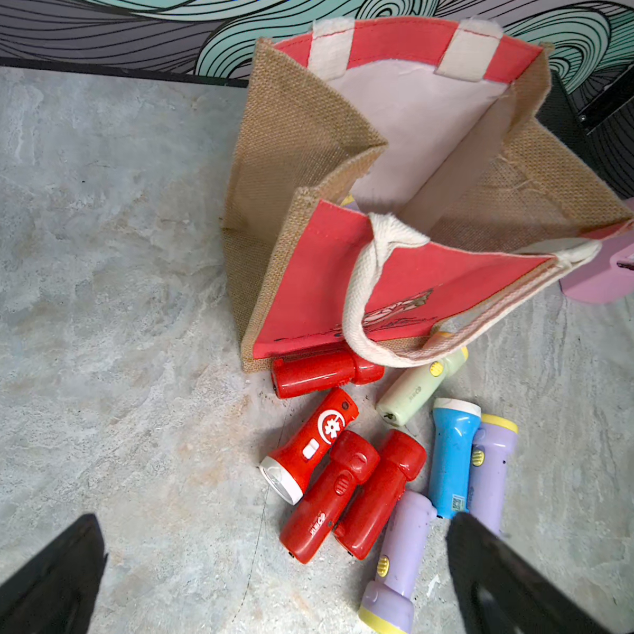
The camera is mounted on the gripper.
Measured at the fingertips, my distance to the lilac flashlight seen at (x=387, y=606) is 12.0 in.
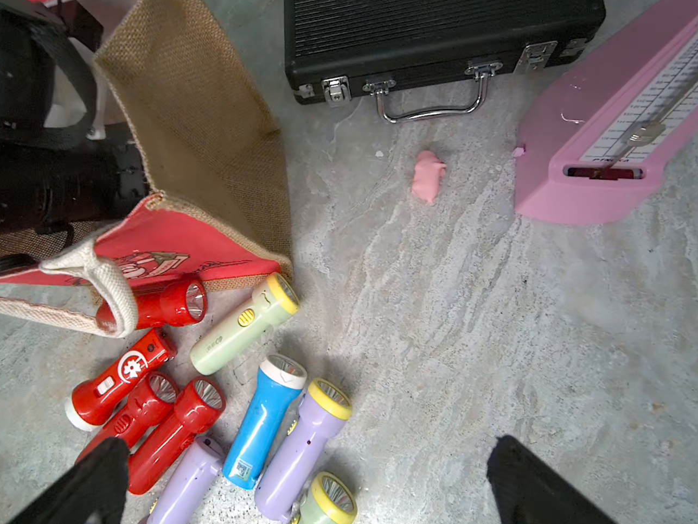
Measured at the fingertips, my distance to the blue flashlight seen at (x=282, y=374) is 10.1 in.
